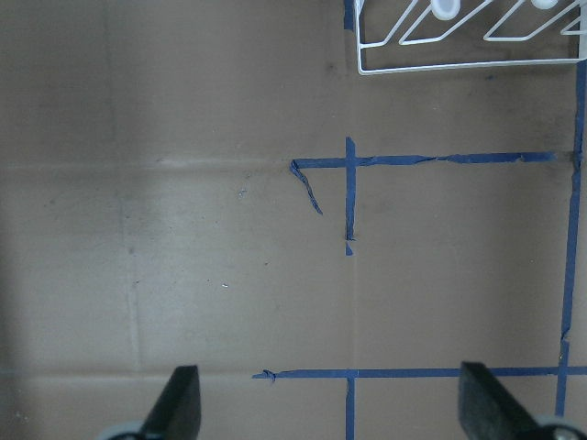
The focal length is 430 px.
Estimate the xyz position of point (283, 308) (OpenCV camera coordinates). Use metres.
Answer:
(-0.013, 0.100, 0.481)

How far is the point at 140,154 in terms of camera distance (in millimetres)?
461

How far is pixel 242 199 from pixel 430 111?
220mm

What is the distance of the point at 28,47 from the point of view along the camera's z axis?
44.9 centimetres

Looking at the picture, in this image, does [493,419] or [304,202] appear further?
[304,202]

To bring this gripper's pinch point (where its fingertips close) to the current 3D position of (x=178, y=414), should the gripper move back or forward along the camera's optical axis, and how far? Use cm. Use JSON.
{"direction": "back", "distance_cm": 4.0}

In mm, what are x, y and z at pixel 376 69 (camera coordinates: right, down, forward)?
(84, -156, 441)

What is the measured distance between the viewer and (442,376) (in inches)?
19.13

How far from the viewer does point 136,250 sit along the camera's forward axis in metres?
0.477

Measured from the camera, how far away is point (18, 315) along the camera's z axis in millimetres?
493

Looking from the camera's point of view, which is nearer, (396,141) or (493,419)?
(493,419)

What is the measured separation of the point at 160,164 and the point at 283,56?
0.571 ft

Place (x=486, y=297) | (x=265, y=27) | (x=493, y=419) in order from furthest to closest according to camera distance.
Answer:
(x=486, y=297)
(x=265, y=27)
(x=493, y=419)

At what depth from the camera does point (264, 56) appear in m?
0.444

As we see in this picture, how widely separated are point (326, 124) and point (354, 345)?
248 mm

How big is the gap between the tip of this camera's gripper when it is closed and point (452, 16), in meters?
0.245

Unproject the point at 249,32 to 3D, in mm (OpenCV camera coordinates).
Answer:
(-47, -194, 441)

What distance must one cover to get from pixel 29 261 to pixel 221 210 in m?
0.228

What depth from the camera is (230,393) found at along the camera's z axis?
1.633 feet

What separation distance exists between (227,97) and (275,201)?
0.120m

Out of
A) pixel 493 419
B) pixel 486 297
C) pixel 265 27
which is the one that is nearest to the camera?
pixel 493 419

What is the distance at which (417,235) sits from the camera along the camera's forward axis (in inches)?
18.30

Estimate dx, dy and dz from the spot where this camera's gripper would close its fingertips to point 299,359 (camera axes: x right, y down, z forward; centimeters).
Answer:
(-0.7, 10.3, 32.9)

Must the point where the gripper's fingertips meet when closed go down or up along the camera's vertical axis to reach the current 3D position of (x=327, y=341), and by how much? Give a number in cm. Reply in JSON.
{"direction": "down", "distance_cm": 8.0}

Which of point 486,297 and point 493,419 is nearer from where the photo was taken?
point 493,419

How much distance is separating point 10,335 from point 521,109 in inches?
24.54

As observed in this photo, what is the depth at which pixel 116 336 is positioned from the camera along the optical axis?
0.492m
